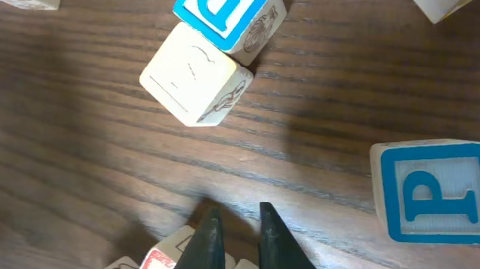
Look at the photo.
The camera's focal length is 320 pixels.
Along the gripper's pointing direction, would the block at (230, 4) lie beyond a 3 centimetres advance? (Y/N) Y.
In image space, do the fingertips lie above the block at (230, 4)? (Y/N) N.
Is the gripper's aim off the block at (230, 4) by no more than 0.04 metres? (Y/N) N.
